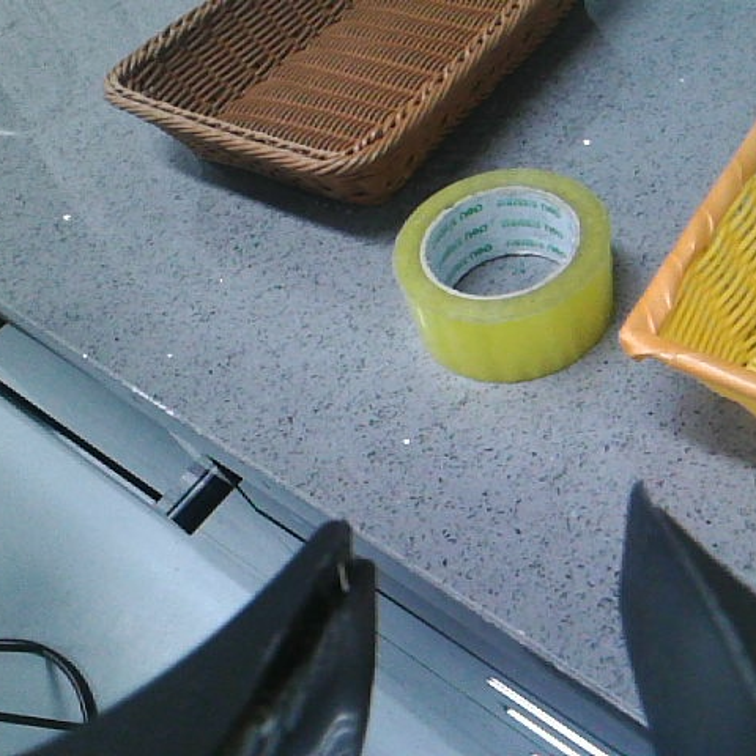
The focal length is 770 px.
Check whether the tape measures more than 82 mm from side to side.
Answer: yes
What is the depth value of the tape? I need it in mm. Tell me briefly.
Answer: 367 mm or so.
